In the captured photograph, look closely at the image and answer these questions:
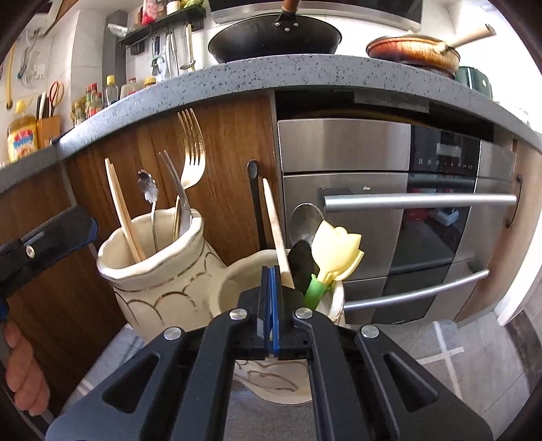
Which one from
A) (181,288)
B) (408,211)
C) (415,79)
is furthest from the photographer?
(408,211)

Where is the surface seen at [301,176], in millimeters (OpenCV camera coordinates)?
(46, -64, 285)

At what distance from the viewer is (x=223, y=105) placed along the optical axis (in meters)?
0.244

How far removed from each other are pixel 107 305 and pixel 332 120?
0.655 metres

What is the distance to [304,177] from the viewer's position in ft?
0.935

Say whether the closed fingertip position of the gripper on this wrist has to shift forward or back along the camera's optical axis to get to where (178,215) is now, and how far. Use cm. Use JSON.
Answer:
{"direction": "forward", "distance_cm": 2.0}

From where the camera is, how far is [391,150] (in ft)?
0.832

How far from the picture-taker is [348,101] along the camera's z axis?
32.2cm

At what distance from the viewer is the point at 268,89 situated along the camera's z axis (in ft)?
0.760

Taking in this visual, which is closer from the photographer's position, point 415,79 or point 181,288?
point 181,288

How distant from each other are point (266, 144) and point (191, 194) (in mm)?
140

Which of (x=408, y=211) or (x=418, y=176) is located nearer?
(x=418, y=176)

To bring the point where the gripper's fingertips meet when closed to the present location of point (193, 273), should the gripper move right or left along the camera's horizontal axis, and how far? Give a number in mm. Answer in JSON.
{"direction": "left", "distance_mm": 46}

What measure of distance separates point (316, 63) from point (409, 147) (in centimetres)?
18.3

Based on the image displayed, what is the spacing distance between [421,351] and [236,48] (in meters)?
0.615

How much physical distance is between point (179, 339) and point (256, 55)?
0.508 metres

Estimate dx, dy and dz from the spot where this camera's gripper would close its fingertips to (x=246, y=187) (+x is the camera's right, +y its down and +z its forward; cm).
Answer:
(-3.3, -8.8, 16.9)

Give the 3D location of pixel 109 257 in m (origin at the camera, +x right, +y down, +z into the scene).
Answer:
(-0.110, 0.024, 0.112)

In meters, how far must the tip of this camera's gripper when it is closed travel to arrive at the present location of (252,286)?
0.022

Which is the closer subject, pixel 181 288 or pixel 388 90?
pixel 181 288

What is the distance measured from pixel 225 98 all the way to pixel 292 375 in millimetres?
296

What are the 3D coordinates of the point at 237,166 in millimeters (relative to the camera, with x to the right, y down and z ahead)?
(-44, -78, 284)

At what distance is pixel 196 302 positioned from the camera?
114mm

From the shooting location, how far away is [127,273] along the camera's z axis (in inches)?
3.55

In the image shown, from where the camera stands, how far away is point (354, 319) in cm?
41.5

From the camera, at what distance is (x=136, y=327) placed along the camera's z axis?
10.8cm

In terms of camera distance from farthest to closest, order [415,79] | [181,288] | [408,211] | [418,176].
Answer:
[408,211] → [418,176] → [415,79] → [181,288]
